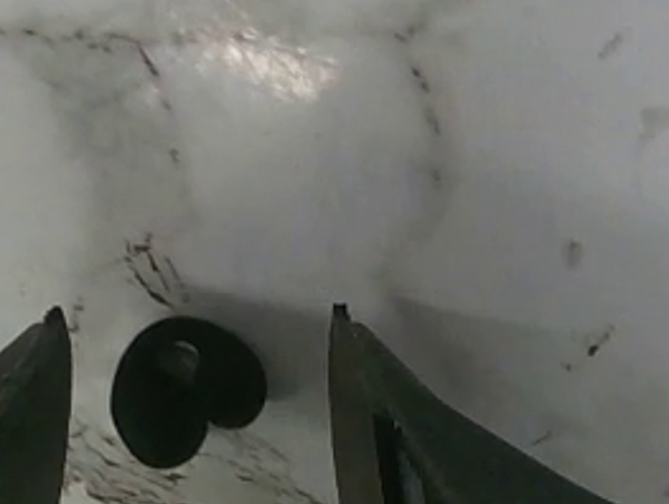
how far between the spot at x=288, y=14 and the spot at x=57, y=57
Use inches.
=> 1.6 inches
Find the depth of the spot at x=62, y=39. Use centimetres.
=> 15.4 centimetres
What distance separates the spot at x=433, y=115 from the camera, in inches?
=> 5.6 inches
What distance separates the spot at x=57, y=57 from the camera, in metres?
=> 0.156 metres
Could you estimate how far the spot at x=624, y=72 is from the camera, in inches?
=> 5.2 inches
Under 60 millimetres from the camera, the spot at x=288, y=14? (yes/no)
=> no
